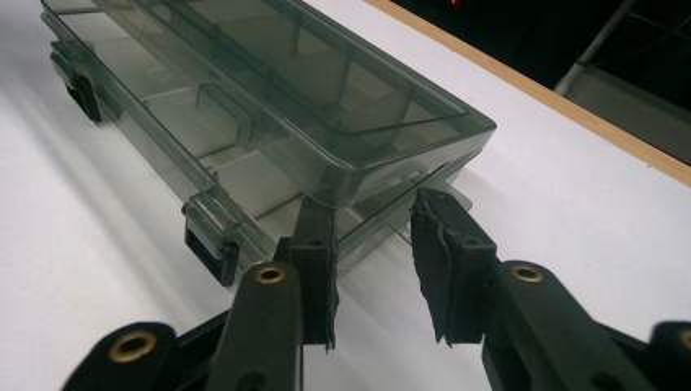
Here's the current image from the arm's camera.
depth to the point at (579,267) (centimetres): 19.0
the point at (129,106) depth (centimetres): 13.3
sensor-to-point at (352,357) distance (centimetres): 13.2
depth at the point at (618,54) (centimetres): 131.4
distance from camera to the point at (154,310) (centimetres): 12.7
